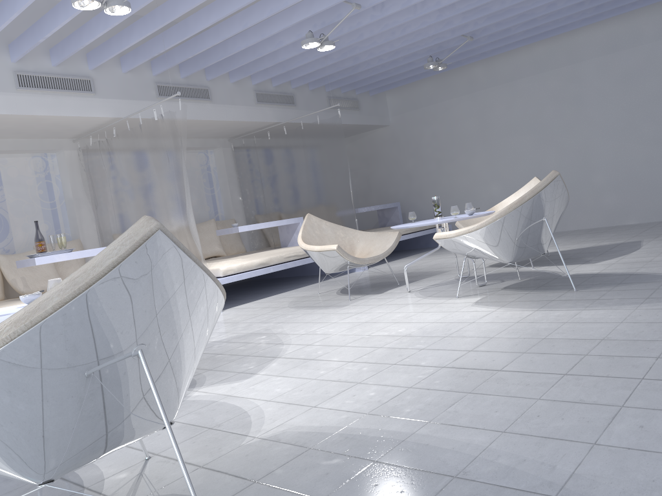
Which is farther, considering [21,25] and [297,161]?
[297,161]

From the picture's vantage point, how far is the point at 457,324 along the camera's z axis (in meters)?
3.14

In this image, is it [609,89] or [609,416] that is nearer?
[609,416]

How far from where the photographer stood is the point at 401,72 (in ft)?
25.3

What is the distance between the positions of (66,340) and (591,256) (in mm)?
4715

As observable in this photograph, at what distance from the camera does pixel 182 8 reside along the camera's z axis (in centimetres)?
447

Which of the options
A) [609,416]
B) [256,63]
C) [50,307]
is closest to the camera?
[50,307]

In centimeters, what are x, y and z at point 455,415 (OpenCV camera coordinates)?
(40, 54, 184)

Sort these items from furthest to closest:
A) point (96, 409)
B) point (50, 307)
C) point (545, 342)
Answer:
point (545, 342) → point (96, 409) → point (50, 307)

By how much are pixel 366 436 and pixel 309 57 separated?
5.39m

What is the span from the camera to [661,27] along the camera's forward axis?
6695 mm

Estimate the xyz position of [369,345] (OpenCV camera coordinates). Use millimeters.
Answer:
(200, 509, 2977)

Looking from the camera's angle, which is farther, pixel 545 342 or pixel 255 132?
pixel 255 132

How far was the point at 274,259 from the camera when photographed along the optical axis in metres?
5.71

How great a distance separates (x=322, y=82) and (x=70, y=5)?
396 cm

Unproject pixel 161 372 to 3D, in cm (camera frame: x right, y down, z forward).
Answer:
(-41, 30, 139)

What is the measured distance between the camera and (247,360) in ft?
10.2

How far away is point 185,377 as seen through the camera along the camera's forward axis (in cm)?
152

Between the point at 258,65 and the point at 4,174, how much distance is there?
2.92 metres

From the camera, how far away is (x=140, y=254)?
1170 millimetres

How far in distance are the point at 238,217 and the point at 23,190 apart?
2.77 meters

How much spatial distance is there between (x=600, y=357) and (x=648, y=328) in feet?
1.48

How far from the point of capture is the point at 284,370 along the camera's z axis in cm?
276
